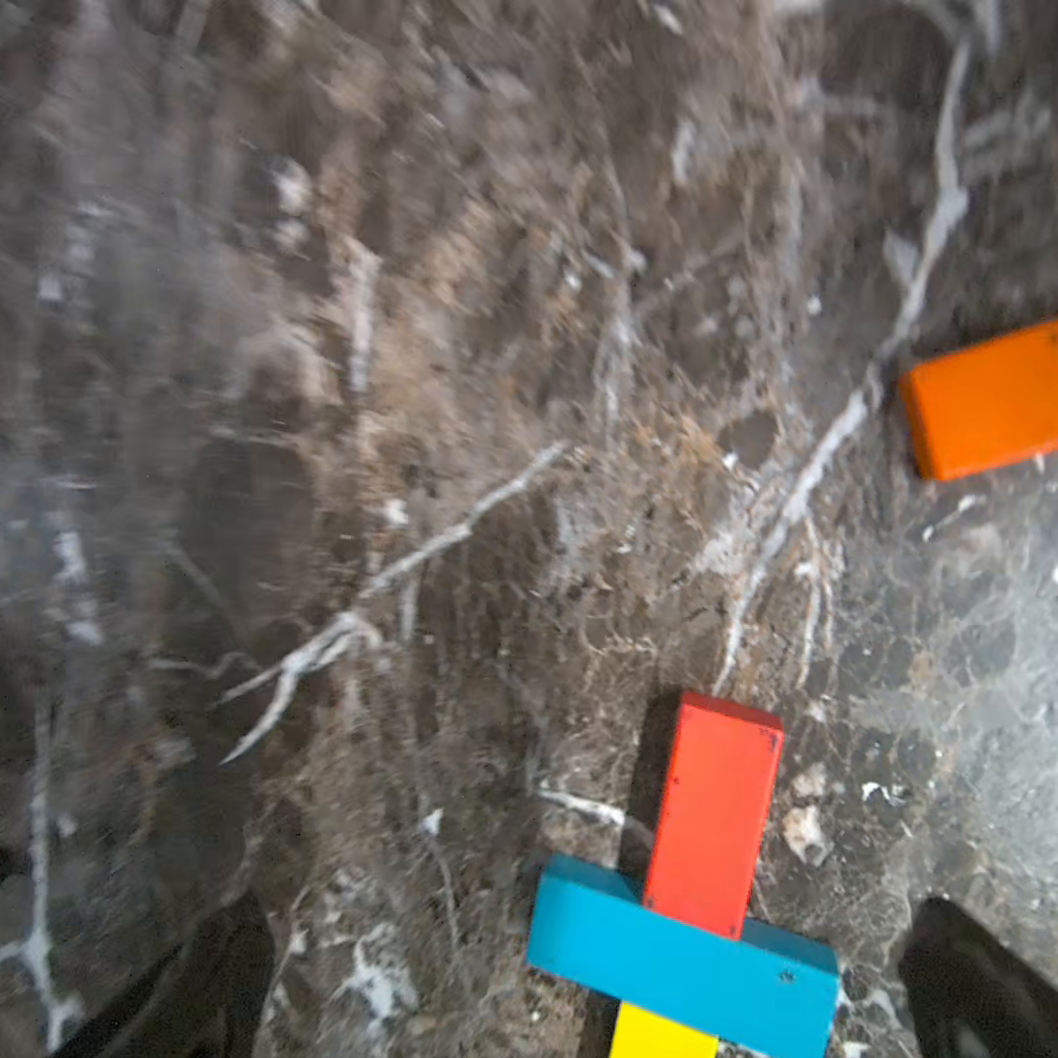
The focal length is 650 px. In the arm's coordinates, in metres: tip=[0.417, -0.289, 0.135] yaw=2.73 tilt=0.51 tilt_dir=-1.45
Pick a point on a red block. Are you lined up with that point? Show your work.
Red block: pixel (727, 741)
Where the gripper would land: (670, 719)
Offset right in the image ≈ 0.018 m
Offset up in the image ≈ -0.001 m
Image right, in the arm's axes = (cos(yaw), sin(yaw)) = (cos(2.73), sin(2.73)) = (-0.916, 0.400)
Image up, in the arm's axes = (-sin(yaw), cos(yaw)) = (-0.400, -0.916)
Move = offset right × image right + offset up × image up = 0.018 × (-0.916, 0.400) + (-0.001) × (-0.400, -0.916) = (-0.016, 0.008) m
Goal = tip + move = (0.417, -0.289) + (-0.016, 0.008) = (0.401, -0.281) m
Distance to move = √((-0.016)² + 0.008²) = 0.018 m
Lined up (within 0.02 m)? 0.018 < 0.02, so yes
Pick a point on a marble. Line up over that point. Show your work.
Marble: pixel (431, 315)
Where the gripper would land: (670, 719)
Offset right in the image ≈ -0.077 m
Offset up in the image ≈ 0.121 m
Image right, in the arm's axes = (cos(yaw), sin(yaw)) = (cos(2.73), sin(2.73)) = (-0.916, 0.400)
Image up, in the arm's axes = (-sin(yaw), cos(yaw)) = (-0.400, -0.916)
Move = offset right × image right + offset up × image up = -0.077 × (-0.916, 0.400) + 0.121 × (-0.400, -0.916) = (0.022, -0.142) m
Goal = tip + move = (0.417, -0.289) + (0.022, -0.142) = (0.439, -0.431) m
Distance to move = √(0.022² + (-0.142)²) = 0.144 m
Lined up already (within 0.02 m)? 0.144 ≥ 0.02, so no
